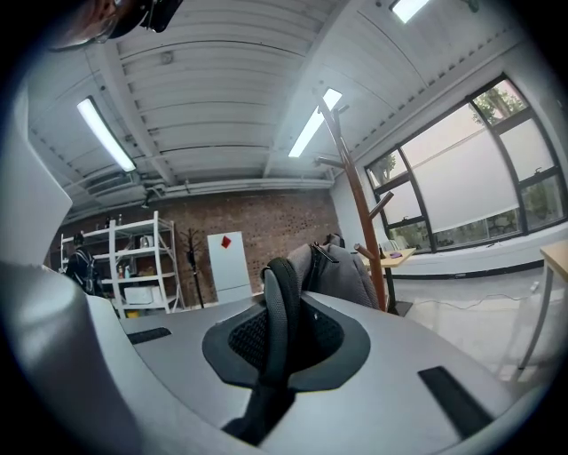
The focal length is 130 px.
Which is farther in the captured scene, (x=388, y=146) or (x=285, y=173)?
(x=285, y=173)

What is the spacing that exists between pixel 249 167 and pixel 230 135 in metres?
0.941

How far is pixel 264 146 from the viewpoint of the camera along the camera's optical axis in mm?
2133

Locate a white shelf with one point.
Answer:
[134,275]

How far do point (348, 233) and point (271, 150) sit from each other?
263.9 cm

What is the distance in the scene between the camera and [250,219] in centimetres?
276.4

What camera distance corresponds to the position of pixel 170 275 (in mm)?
1838

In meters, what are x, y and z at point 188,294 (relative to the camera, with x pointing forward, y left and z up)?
(2.031, 1.887, -1.276)

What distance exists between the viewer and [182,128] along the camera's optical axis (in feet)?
4.207

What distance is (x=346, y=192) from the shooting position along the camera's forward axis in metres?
3.150

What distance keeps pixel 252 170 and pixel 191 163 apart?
4.112 ft

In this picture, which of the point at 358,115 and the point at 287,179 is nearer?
the point at 358,115

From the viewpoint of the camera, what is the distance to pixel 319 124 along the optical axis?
4.619 ft

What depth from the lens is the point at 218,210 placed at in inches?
101.13

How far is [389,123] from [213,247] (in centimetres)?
364.4

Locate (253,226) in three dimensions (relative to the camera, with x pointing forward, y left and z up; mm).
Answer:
(2755, 731, 23)

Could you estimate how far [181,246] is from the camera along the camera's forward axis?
2.177 m

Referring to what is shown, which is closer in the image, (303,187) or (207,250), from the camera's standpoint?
(207,250)
